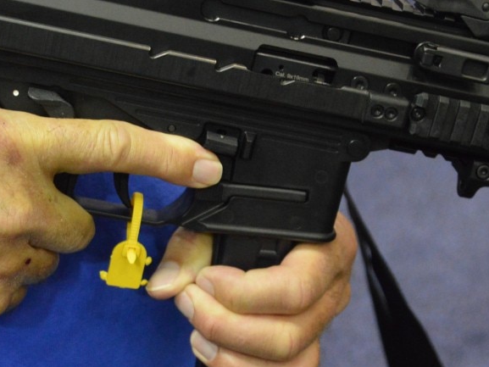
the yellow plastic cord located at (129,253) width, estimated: 18 mm
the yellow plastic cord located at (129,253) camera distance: 623 mm
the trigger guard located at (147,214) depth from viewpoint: 643 mm
